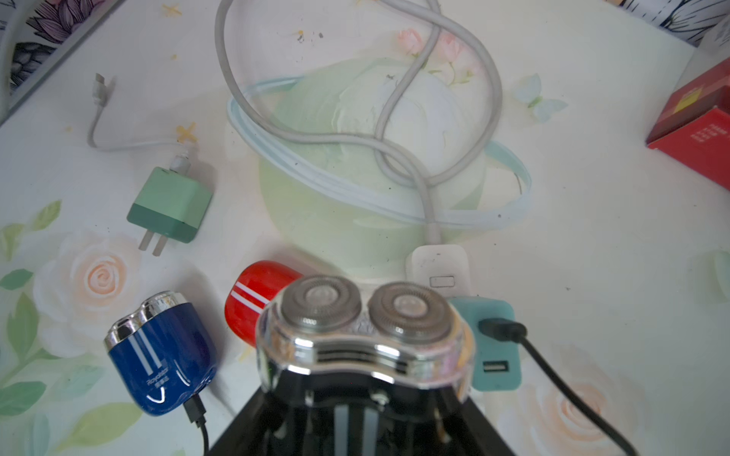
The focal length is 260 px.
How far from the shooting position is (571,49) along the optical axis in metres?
0.242

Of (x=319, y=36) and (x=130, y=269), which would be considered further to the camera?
(x=319, y=36)

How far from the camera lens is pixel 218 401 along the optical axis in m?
0.192

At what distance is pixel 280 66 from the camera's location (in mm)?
246

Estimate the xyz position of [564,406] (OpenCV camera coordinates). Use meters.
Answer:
(0.151, 0.114, 0.186)

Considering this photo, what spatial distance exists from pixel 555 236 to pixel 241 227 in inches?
10.26

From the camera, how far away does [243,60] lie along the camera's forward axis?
248mm

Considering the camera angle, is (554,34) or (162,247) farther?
(554,34)

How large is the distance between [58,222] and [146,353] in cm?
15.8

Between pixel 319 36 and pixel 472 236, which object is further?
pixel 319 36

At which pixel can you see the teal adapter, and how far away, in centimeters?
(493, 348), 12.7 centimeters

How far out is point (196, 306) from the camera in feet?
0.674

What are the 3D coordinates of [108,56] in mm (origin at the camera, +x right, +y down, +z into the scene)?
(-248, -169, 254)

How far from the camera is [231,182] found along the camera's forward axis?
0.225 m

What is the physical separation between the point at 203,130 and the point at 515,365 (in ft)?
0.946

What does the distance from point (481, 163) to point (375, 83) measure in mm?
120

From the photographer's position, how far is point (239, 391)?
0.633 ft

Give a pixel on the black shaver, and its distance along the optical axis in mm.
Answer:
(363, 328), 61 mm

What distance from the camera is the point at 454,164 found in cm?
22.2

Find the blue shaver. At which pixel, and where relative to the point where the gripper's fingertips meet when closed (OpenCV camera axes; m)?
(161, 355), offset (-0.131, 0.021, 0.073)
